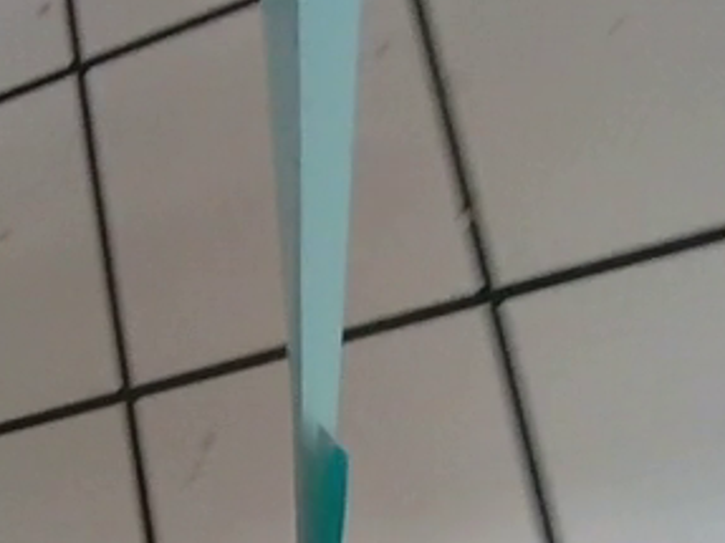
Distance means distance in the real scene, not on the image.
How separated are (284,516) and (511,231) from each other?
90 mm

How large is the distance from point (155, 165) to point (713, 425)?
0.159 m

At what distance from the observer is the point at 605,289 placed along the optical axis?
0.238 m

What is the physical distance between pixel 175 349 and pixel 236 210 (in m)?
0.041

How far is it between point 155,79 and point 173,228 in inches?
1.78

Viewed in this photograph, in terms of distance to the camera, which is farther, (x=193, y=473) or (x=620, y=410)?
(x=193, y=473)

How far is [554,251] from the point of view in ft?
0.798

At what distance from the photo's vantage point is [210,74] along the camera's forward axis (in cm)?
28.1

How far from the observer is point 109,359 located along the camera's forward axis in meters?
0.268

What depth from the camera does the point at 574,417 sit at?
23.2cm

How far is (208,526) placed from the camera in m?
0.249

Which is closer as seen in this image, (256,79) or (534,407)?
(534,407)

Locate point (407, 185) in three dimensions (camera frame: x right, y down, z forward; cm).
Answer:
(1.1, -2.1, 25.7)

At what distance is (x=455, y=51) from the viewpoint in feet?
0.863

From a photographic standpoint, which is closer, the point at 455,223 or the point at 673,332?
the point at 673,332

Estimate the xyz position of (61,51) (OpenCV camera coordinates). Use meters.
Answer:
(-0.090, -0.065, 0.297)

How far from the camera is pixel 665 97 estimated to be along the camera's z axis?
0.806 ft

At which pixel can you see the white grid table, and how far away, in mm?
(695, 82), 245 mm
